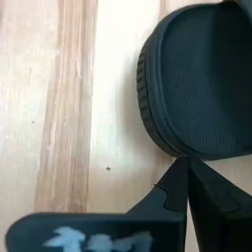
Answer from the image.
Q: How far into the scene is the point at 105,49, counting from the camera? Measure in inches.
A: 6 in.
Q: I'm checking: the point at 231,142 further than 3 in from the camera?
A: Yes.
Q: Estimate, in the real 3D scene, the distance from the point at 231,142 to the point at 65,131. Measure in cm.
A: 9 cm.
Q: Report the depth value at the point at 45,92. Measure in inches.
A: 5 in.
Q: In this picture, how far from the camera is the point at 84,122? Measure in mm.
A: 128 mm.
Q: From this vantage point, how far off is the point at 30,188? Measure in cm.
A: 12 cm.
